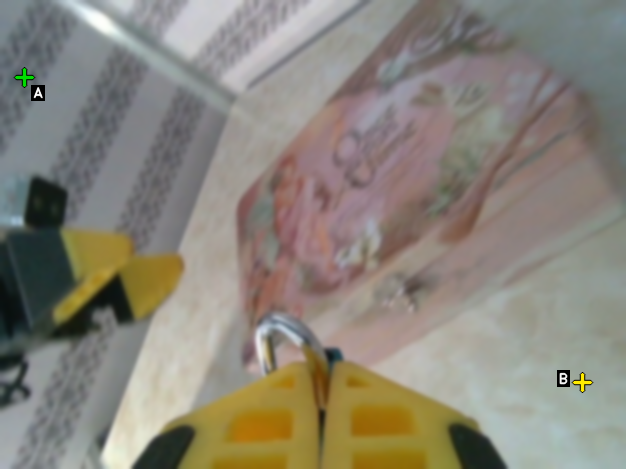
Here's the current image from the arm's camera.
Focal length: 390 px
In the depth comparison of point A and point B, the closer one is point B.
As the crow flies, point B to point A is 33.6 inches.
